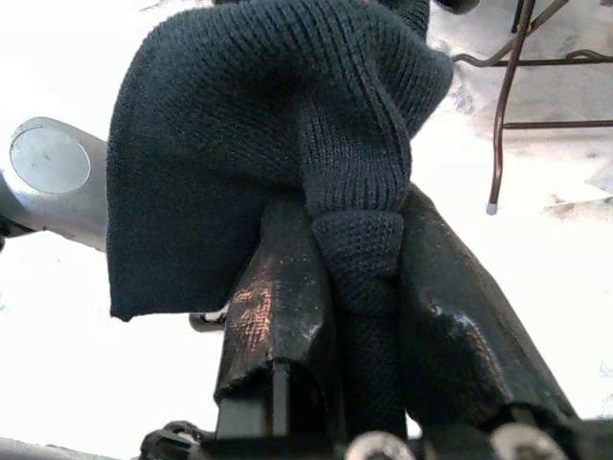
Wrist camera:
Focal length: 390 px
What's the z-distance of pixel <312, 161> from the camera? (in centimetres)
about 7.0 cm
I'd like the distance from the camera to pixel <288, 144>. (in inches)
about 2.9 in
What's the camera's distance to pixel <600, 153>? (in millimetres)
about 1026 mm
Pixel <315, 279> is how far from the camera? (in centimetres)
about 5.9 cm
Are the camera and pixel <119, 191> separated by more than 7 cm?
yep
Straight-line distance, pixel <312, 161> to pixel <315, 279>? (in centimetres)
about 2.3 cm
